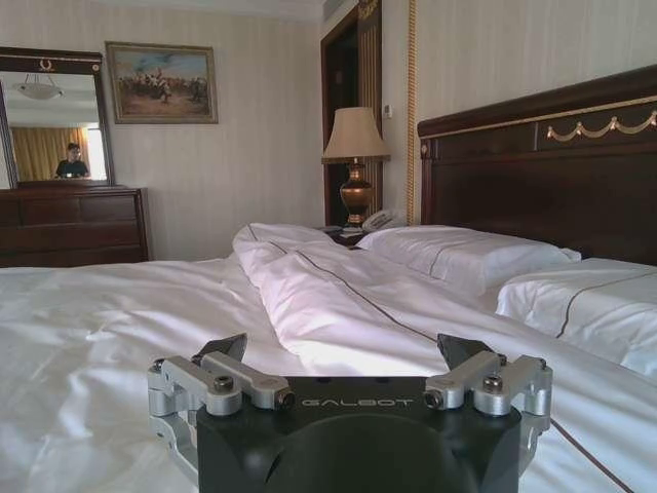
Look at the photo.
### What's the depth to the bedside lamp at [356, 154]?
7.7 feet

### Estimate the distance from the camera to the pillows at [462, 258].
4.3 feet

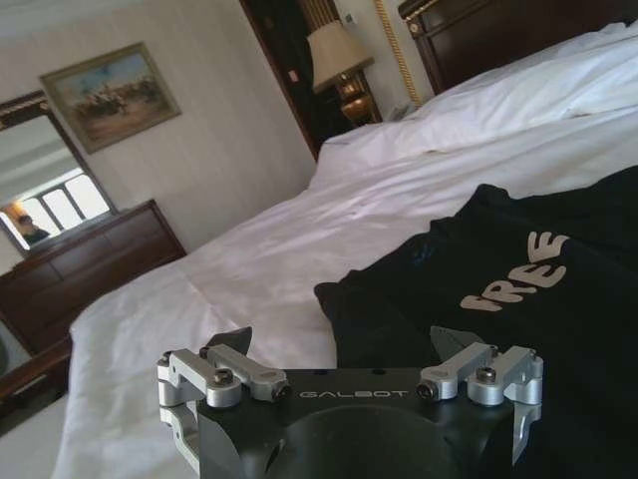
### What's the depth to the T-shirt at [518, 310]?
1.2 feet

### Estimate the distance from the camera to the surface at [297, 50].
11.5 feet

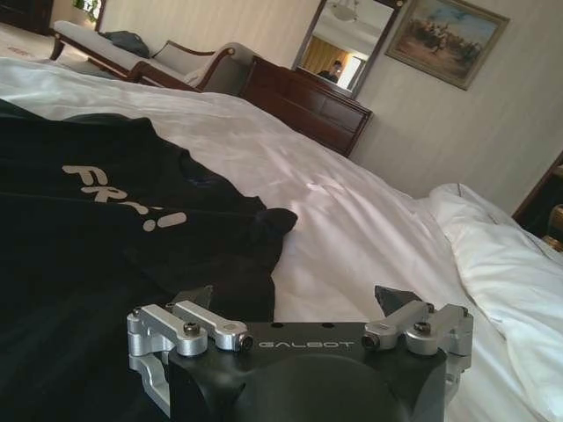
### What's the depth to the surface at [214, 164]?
2.1 feet

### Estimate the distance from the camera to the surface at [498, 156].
10.0 feet

